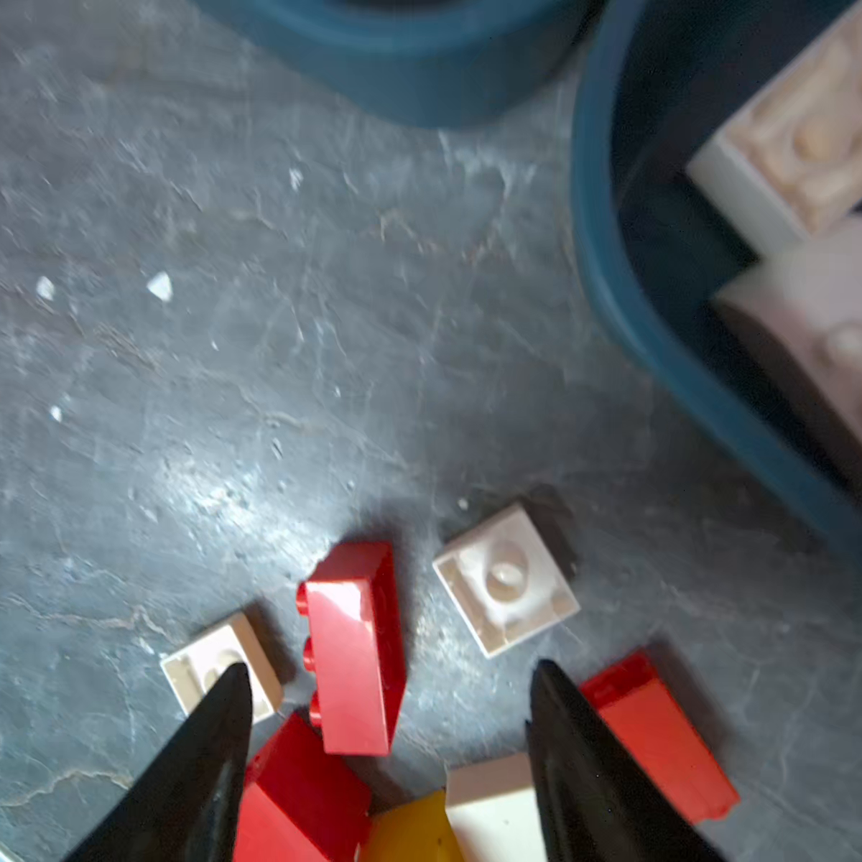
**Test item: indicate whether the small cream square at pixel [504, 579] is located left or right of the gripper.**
Right

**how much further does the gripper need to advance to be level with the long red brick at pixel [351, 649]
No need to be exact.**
0.03m

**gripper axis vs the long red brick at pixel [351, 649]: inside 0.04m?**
Yes

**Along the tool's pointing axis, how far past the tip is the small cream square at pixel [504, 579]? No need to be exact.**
0.05m

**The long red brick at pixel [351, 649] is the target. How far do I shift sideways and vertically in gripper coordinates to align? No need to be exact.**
Left by 0.01m and down by 0.03m

